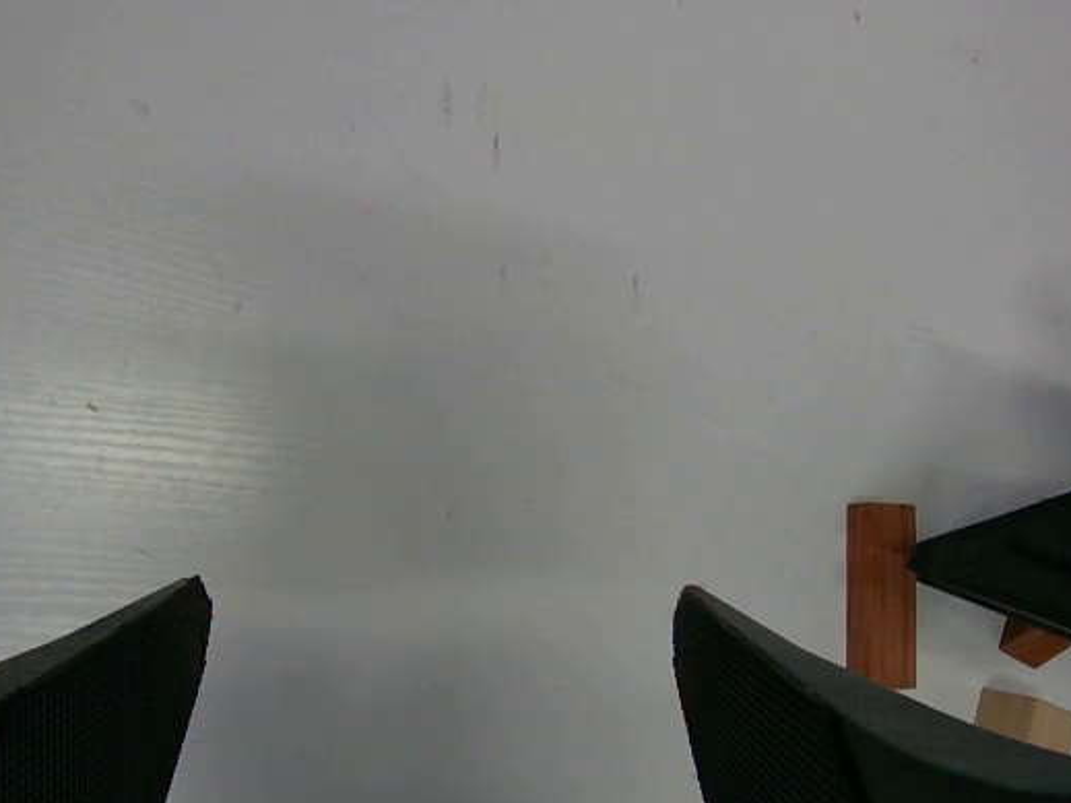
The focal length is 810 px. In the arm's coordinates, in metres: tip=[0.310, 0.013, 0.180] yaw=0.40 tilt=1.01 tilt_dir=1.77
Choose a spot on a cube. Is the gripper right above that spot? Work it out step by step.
Cube: pixel (1026, 719)
Where the gripper would land: (318, 587)
Error right in the picture ~ 0.341 m
Error up in the picture ~ -0.061 m
Picture right, in the arm's axes = (cos(yaw), sin(yaw)) = (cos(0.40), sin(0.40)) = (0.921, 0.389)
Picture up, in the arm's axes = (-sin(yaw), cos(yaw)) = (-0.389, 0.921)
Move = error right * picture right + error up * picture up = 0.341 * (0.921, 0.389) + (-0.061) * (-0.389, 0.921) = (0.338, 0.076) m
Goal = tip + move = (0.310, 0.013) + (0.338, 0.076) = (0.648, 0.089) m
Length of the move = sqrt(0.338**2 + 0.076**2) = 0.346 m
Lined up (within 0.02 m)? 0.346 >= 0.02, so no
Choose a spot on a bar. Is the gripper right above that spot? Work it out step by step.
Bar: pixel (882, 591)
Where the gripper would land: (318, 587)
Error right in the picture ~ 0.265 m
Error up in the picture ~ 0.001 m
Picture right, in the arm's axes = (cos(yaw), sin(yaw)) = (cos(0.40), sin(0.40)) = (0.921, 0.389)
Picture up, in the arm's axes = (-sin(yaw), cos(yaw)) = (-0.389, 0.921)
Move = error right * picture right + error up * picture up = 0.265 * (0.921, 0.389) + 0.001 * (-0.389, 0.921) = (0.244, 0.104) m
Goal = tip + move = (0.310, 0.013) + (0.244, 0.104) = (0.554, 0.117) m
Length of the move = sqrt(0.244**2 + 0.104**2) = 0.265 m
Lined up (within 0.02 m)? 0.265 >= 0.02, so no
